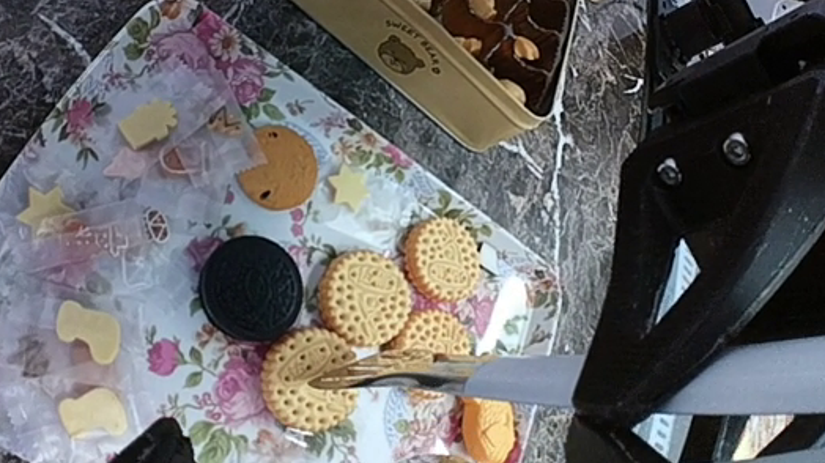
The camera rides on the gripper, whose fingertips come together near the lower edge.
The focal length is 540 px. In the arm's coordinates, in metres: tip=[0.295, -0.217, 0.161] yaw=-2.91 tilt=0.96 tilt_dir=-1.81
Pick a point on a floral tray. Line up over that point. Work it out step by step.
Floral tray: at (202, 378)
Spot straight below the gripper: (196, 402)
Error right in the image ~ 0.003 m
Error up in the image ~ 0.011 m
Image right, in the arm's axes = (cos(yaw), sin(yaw)) = (cos(-2.91), sin(-2.91)) = (-0.973, -0.230)
Image up, in the arm's axes = (-sin(yaw), cos(yaw)) = (0.230, -0.973)
Move = error right * image right + error up * image up = 0.003 * (-0.973, -0.230) + 0.011 * (0.230, -0.973) = (0.000, -0.011) m
Goal = tip + move = (0.295, -0.217) + (0.000, -0.011) = (0.295, -0.228) m
Length of the move = sqrt(0.000**2 + (-0.011)**2) = 0.011 m
Lined up before moving (within 0.02 m)? 0.011 < 0.02, so yes
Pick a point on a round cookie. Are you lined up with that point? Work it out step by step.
Round cookie: at (279, 185)
Spot straight below the gripper: (196, 402)
Error right in the image ~ 0.032 m
Error up in the image ~ 0.102 m
Image right, in the arm's axes = (cos(yaw), sin(yaw)) = (cos(-2.91), sin(-2.91)) = (-0.973, -0.230)
Image up, in the arm's axes = (-sin(yaw), cos(yaw)) = (0.230, -0.973)
Move = error right * image right + error up * image up = 0.032 * (-0.973, -0.230) + 0.102 * (0.230, -0.973) = (-0.008, -0.107) m
Goal = tip + move = (0.295, -0.217) + (-0.008, -0.107) = (0.287, -0.324) m
Length of the move = sqrt((-0.008)**2 + (-0.107)**2) = 0.107 m
Lined up (within 0.02 m)? 0.107 >= 0.02, so no
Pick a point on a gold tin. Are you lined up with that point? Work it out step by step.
Gold tin: at (422, 24)
Spot straight below the gripper: (196, 402)
Error right in the image ~ 0.087 m
Error up in the image ~ 0.188 m
Image right, in the arm's axes = (cos(yaw), sin(yaw)) = (cos(-2.91), sin(-2.91)) = (-0.973, -0.230)
Image up, in the arm's axes = (-sin(yaw), cos(yaw)) = (0.230, -0.973)
Move = error right * image right + error up * image up = 0.087 * (-0.973, -0.230) + 0.188 * (0.230, -0.973) = (-0.041, -0.203) m
Goal = tip + move = (0.295, -0.217) + (-0.041, -0.203) = (0.254, -0.420) m
Length of the move = sqrt((-0.041)**2 + (-0.203)**2) = 0.207 m
Lined up (within 0.02 m)? 0.207 >= 0.02, so no
